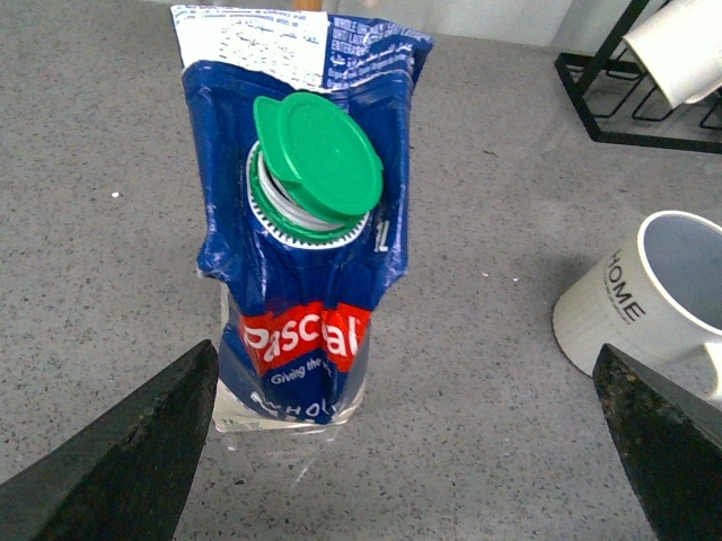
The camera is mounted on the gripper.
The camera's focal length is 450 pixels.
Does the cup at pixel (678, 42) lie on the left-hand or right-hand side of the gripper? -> right
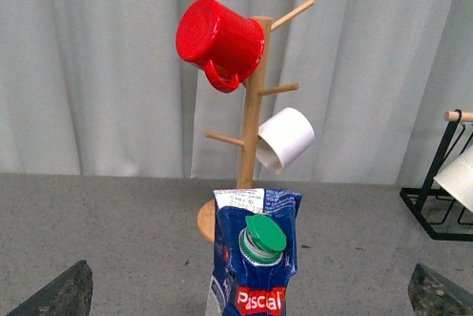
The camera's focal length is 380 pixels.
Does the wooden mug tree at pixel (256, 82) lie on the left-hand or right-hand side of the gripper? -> right
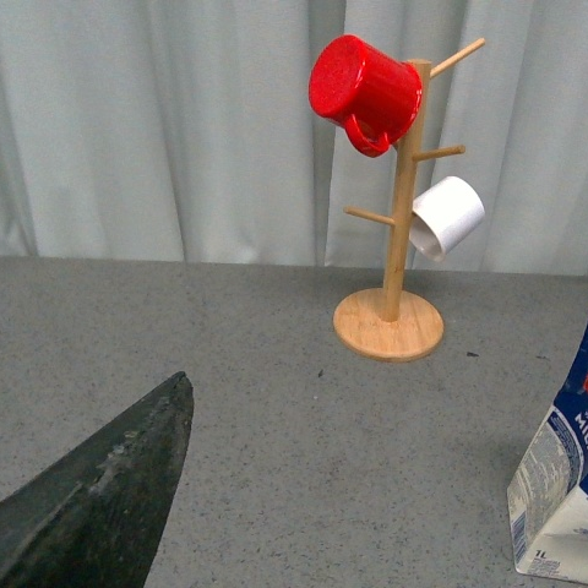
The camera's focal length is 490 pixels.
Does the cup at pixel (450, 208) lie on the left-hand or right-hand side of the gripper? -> right
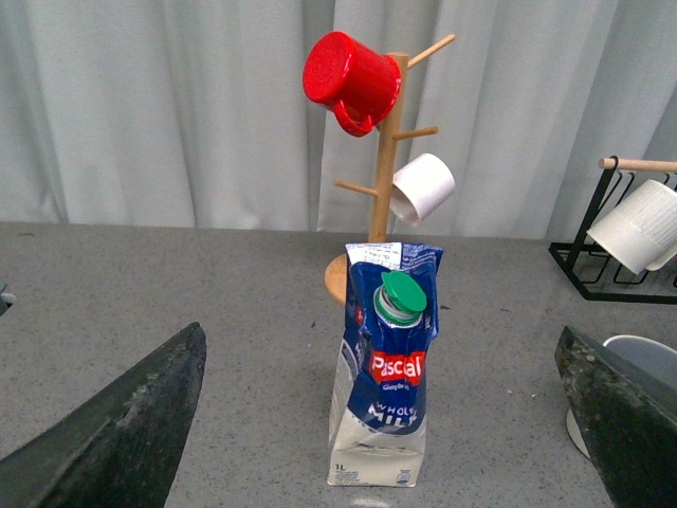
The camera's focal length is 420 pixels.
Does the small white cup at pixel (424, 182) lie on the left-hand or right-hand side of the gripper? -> right
